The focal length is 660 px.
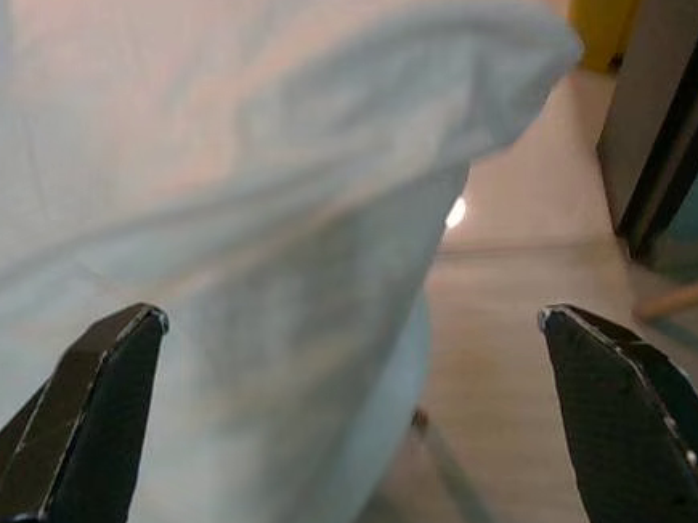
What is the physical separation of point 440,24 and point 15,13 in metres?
0.257

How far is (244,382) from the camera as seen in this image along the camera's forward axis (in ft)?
0.850

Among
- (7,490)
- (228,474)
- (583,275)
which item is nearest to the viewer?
(7,490)

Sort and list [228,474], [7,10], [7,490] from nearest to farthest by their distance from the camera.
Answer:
[7,490], [228,474], [7,10]

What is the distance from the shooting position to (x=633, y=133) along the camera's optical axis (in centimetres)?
88.8

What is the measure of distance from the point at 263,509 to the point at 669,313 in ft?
2.376

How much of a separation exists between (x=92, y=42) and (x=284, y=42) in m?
0.116

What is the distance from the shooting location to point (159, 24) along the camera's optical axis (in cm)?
33.4

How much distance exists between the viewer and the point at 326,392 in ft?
0.872

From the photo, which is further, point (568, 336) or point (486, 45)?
point (486, 45)

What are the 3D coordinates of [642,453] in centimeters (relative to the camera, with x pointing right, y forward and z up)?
(3.6, 8.3, -2.4)

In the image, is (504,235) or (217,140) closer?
(217,140)

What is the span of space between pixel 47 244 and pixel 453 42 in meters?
0.209

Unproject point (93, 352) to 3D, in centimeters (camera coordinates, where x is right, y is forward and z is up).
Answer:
(-3.4, 8.6, -1.2)

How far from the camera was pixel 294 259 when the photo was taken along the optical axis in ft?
0.882

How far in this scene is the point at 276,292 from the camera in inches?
10.51

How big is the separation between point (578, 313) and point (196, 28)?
0.278 m

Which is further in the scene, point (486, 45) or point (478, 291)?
point (478, 291)

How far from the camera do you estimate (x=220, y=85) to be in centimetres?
29.9

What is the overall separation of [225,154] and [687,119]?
27.42 inches

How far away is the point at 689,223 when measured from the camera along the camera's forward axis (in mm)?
905

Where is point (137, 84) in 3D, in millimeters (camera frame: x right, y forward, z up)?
(-105, 315, 88)

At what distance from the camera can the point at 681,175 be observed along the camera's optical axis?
2.741 ft
